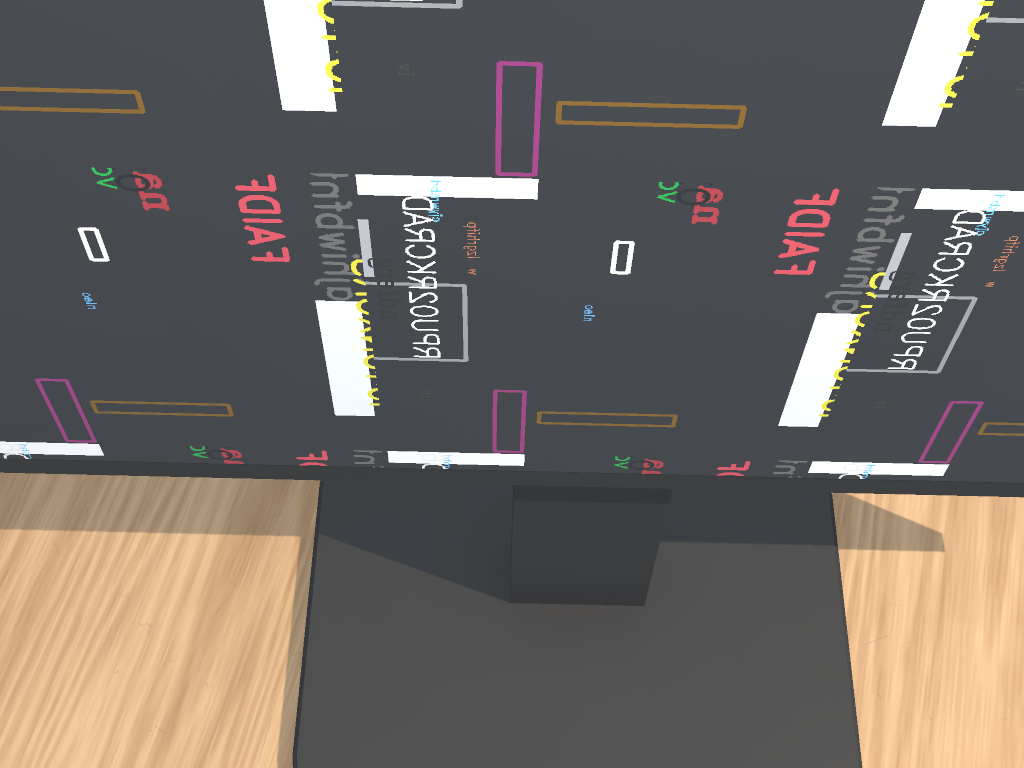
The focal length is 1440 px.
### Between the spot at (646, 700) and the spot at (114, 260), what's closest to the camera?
The spot at (114, 260)

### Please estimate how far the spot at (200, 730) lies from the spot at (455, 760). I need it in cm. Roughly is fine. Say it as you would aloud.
Ten centimetres

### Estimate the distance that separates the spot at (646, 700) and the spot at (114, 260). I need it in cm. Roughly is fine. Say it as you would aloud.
Twenty-nine centimetres

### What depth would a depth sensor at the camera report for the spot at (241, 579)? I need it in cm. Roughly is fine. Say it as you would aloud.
Sixty centimetres

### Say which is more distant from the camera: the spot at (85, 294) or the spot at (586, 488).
The spot at (586, 488)

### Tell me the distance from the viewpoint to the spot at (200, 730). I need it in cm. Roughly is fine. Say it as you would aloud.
Fifty-seven centimetres

